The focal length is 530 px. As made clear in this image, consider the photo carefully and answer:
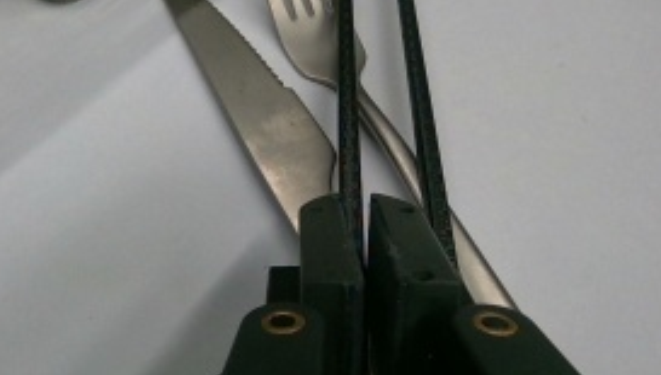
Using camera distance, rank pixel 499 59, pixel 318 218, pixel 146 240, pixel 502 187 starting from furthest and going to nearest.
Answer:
pixel 499 59 → pixel 502 187 → pixel 146 240 → pixel 318 218

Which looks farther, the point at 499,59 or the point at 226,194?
the point at 499,59

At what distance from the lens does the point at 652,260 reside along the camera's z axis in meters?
0.14

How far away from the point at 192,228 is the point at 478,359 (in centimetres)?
8.1

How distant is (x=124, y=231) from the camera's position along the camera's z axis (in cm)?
12.4

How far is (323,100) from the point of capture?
5.99 inches

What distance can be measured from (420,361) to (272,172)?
2.75 inches

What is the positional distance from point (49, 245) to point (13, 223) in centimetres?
1.1

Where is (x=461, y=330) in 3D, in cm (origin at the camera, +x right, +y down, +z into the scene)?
(1.7, 1.9, 7.0)

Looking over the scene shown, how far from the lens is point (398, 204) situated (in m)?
0.10

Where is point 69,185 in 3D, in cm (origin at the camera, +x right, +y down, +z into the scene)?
(-6.5, -0.1, 12.8)

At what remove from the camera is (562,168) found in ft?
0.49

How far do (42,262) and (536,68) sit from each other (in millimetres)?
152

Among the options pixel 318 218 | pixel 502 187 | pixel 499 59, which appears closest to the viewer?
pixel 318 218

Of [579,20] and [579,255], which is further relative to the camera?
[579,20]

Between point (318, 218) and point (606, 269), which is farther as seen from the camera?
point (606, 269)

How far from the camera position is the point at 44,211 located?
0.404 ft

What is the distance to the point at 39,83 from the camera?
0.14m

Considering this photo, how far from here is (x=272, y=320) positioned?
0.07 meters

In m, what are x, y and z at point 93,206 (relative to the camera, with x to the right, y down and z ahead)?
(-0.058, 0.005, 0.126)

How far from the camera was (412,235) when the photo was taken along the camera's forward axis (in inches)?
3.43

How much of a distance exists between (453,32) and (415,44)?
0.71 inches

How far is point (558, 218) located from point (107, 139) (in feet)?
0.40
